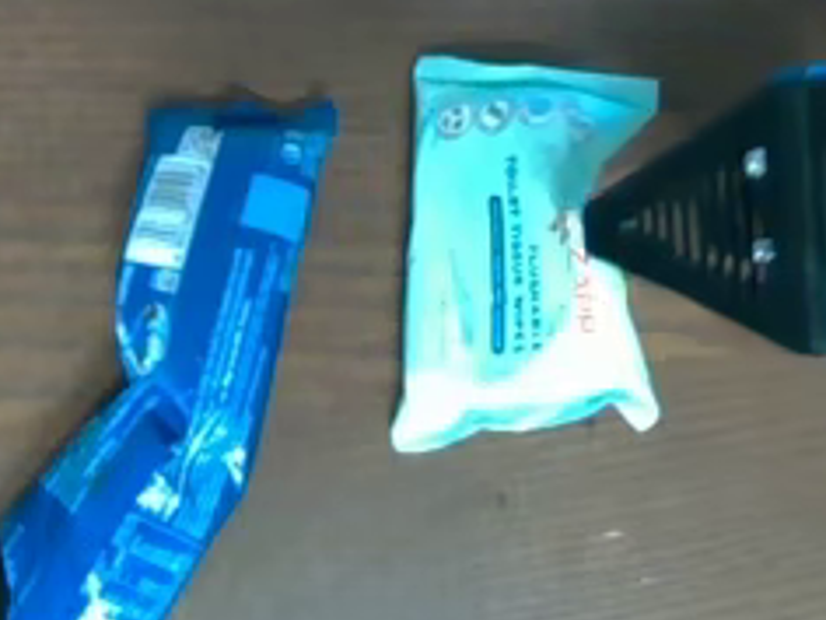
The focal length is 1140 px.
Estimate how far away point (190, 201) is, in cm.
33.7
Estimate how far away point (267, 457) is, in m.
0.351
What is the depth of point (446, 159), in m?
0.367
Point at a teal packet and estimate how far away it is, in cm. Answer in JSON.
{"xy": [523, 359], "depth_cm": 34.1}
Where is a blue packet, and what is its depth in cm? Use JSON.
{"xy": [113, 530], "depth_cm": 30.5}
